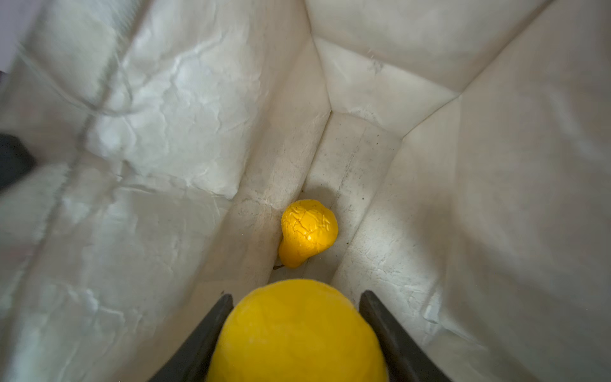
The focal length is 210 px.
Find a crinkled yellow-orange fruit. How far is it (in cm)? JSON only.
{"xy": [307, 231], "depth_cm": 23.8}
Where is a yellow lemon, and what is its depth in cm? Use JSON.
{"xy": [298, 333], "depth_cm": 6.0}
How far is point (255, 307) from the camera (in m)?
0.068
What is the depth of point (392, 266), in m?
0.234
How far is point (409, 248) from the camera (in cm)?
23.0
